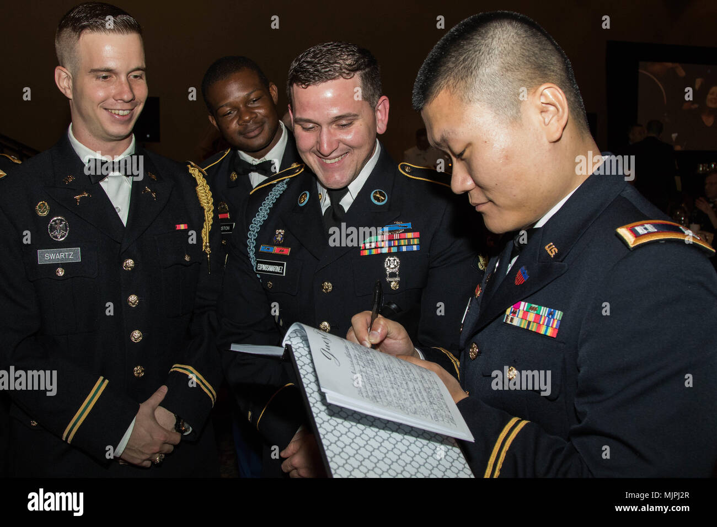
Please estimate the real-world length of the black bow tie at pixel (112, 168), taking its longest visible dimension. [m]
0.13 m

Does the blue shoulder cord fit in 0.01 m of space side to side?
no

